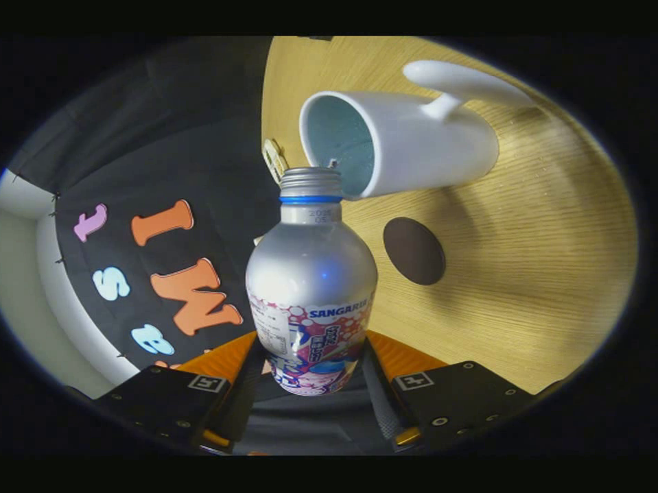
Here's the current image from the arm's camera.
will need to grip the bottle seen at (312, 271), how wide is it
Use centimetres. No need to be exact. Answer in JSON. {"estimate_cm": 6}
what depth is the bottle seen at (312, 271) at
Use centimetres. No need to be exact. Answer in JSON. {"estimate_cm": 9}
